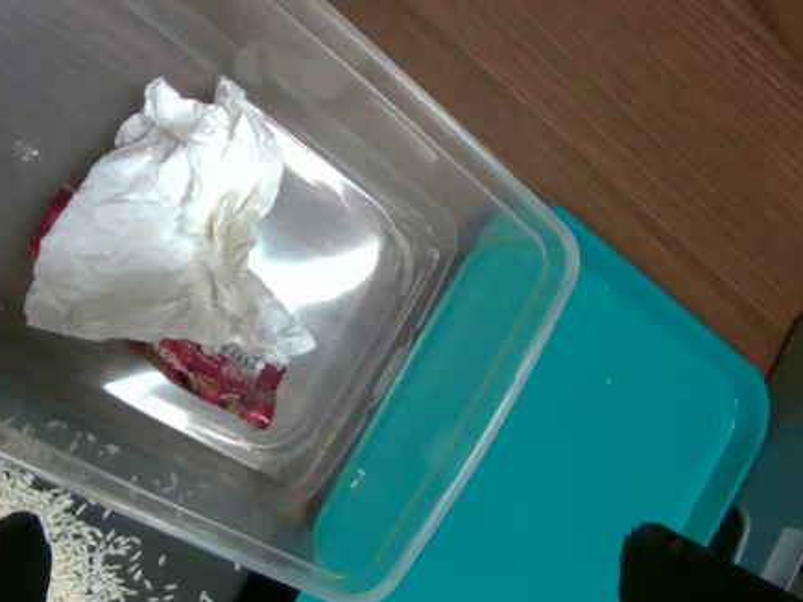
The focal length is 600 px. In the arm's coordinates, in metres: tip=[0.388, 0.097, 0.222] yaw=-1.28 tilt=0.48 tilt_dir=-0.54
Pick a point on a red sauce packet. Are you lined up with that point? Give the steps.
Red sauce packet: at (227, 377)
Spot straight below the gripper: (190, 355)
Offset right in the picture ≈ 0.017 m
Offset up in the picture ≈ -0.012 m
Picture right, in the arm's axes = (cos(yaw), sin(yaw)) = (cos(-1.28), sin(-1.28)) = (0.287, -0.958)
Picture up, in the arm's axes = (-sin(yaw), cos(yaw)) = (0.958, 0.287)
Move = offset right · picture right + offset up · picture up = 0.017 · (0.287, -0.958) + (-0.012) · (0.958, 0.287) = (-0.007, -0.020) m
Goal = tip + move = (0.388, 0.097) + (-0.007, -0.020) = (0.381, 0.077) m
Distance to move = √((-0.007)² + (-0.020)²) = 0.021 m
Lined up (within 0.02 m)? 0.021 ≥ 0.02, so no
